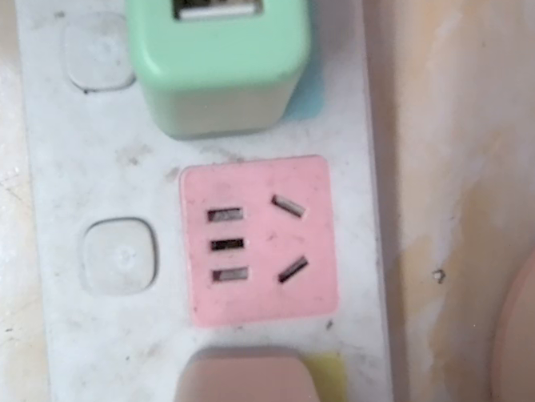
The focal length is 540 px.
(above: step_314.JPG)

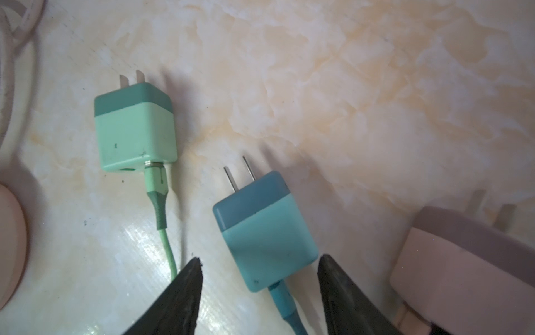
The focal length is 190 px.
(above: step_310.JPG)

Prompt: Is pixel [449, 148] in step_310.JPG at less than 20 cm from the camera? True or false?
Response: True.

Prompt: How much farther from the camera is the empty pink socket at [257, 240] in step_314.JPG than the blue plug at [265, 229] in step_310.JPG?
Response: 2.7 cm.

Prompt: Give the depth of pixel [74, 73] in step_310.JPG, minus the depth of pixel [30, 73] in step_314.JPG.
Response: 4.2 cm.

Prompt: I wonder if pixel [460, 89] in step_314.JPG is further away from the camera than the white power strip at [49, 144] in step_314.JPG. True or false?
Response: True.

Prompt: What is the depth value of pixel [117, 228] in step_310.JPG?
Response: About 13.4 cm.

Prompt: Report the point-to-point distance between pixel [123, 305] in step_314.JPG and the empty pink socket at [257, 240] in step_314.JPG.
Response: About 3.2 cm.

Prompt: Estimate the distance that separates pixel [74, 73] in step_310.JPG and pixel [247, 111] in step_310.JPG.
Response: About 15.3 cm.

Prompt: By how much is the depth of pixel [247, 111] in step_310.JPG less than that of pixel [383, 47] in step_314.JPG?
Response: 2.6 cm.

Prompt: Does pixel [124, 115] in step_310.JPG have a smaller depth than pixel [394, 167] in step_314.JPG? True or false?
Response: True.

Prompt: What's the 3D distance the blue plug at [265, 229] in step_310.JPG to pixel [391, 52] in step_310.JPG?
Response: About 12.9 cm.

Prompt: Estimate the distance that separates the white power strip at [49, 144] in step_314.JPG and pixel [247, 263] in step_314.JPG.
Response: About 4.9 cm.

